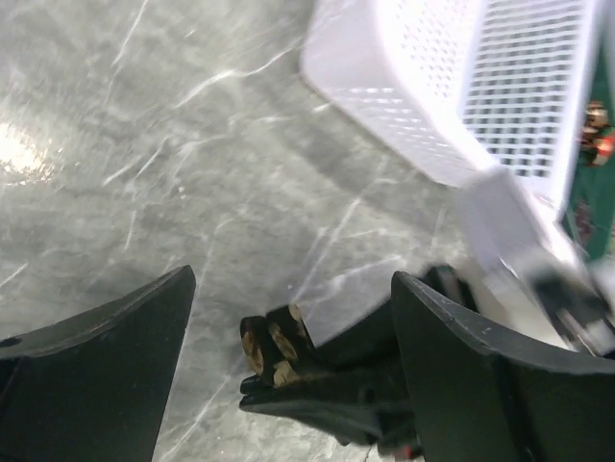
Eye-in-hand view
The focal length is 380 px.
Input: Which lies at the greater depth: point <271, 180> or point <456, 308>? Format: JSON
Output: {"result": "point <271, 180>"}
Input: Estimate depth: point <577, 194>. Report lengths in inches. Round it. Format: JSON
Output: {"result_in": 19}
Input: Give me the range from the camera to point <308, 398>. Report lengths in inches. Round it. Format: JSON
Output: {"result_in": 7}
Input: Can you estimate how far point <577, 194> is from point <502, 380>, in inches? Round it. Format: JSON
Output: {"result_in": 21}
Input: Tell me how far into the scene point <275, 266> sits, measured from the camera. Report lengths in inches. Round it. Format: JSON
Output: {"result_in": 10}
